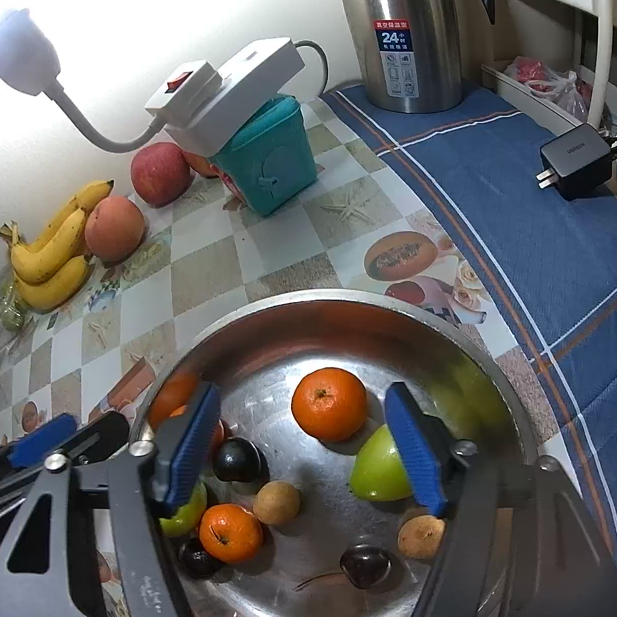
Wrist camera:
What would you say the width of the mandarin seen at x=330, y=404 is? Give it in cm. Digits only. 4.0
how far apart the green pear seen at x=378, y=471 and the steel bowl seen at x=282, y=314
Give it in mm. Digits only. 102
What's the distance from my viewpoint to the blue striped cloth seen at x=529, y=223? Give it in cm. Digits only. 18.6
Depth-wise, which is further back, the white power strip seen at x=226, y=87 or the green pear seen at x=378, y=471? white power strip
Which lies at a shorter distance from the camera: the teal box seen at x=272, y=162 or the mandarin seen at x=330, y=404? mandarin
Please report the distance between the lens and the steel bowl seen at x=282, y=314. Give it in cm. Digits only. 18.2
